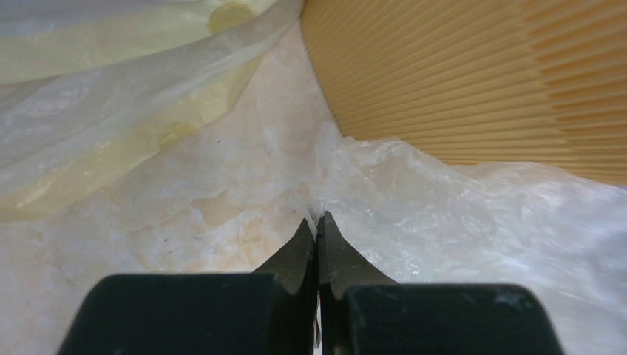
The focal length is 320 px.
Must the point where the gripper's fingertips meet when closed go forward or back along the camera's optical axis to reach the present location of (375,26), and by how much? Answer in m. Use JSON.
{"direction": "forward", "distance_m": 0.052}

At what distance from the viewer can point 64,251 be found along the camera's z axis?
22.7cm

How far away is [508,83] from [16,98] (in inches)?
10.85

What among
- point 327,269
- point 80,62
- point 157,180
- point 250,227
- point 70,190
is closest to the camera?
point 327,269

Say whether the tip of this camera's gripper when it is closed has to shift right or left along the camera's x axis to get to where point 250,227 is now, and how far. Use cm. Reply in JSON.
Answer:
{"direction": "left", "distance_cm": 6.0}

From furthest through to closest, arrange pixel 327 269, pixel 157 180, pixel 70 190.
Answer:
pixel 157 180, pixel 70 190, pixel 327 269

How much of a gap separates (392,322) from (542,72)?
0.139 metres

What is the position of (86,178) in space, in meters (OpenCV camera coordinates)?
(-0.163, 0.001, 0.222)

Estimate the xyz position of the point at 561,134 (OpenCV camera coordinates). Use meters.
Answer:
(0.105, -0.019, 0.137)

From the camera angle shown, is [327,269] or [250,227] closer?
[327,269]

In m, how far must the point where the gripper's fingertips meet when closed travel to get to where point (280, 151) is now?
0.154

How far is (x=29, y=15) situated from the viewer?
0.177 metres

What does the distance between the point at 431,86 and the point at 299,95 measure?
145 mm

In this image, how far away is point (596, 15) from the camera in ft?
0.341

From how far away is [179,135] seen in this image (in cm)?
24.8

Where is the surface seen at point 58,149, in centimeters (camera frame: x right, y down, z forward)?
(-17.1, -1.9, 20.8)

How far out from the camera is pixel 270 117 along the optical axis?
0.288 m

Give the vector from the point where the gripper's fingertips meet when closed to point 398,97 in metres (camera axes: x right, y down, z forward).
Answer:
(0.053, -0.073, 0.065)

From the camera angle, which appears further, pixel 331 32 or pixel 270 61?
pixel 270 61

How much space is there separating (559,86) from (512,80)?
19mm

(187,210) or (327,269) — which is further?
(187,210)

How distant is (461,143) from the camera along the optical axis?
0.191 metres

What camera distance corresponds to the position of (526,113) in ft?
0.470

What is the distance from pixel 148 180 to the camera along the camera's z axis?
0.249 m

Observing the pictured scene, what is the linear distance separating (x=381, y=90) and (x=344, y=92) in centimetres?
5.1

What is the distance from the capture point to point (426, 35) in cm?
16.8

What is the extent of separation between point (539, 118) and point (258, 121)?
0.210 m
